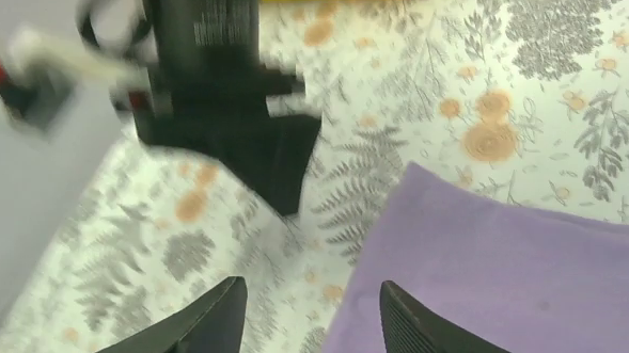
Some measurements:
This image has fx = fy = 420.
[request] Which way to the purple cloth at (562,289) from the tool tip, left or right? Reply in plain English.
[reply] Right, judging by the image.
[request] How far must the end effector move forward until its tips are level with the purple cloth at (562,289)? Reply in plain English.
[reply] 8.4 centimetres or so.
